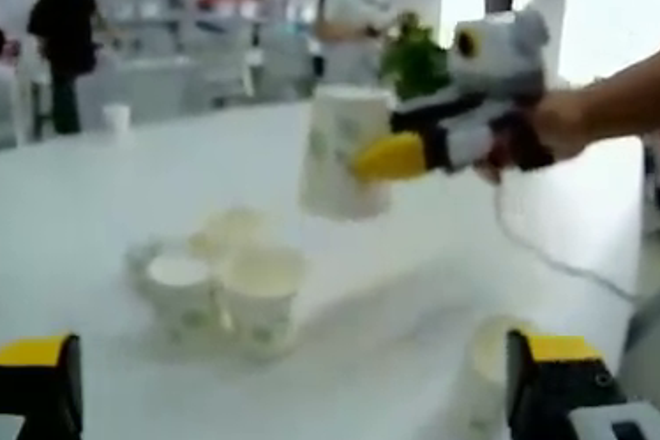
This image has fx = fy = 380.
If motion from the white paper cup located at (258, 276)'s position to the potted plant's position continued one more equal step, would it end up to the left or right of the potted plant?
Right.
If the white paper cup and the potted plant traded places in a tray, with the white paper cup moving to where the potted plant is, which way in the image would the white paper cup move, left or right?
Right.
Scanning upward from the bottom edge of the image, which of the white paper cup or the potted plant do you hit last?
The potted plant.
